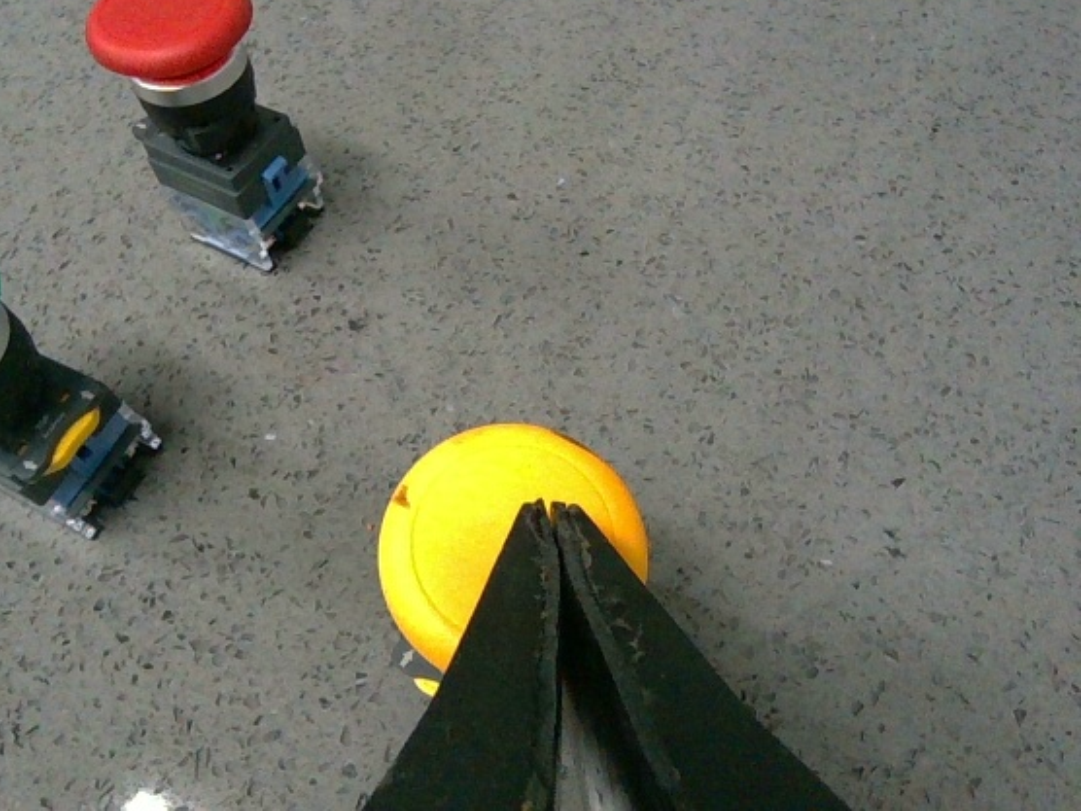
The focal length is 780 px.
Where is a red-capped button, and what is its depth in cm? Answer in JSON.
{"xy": [172, 22], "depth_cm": 17.4}
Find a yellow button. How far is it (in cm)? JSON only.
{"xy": [452, 510], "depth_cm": 10.9}
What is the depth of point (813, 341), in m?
0.209
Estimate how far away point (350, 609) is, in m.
0.180
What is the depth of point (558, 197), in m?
0.239
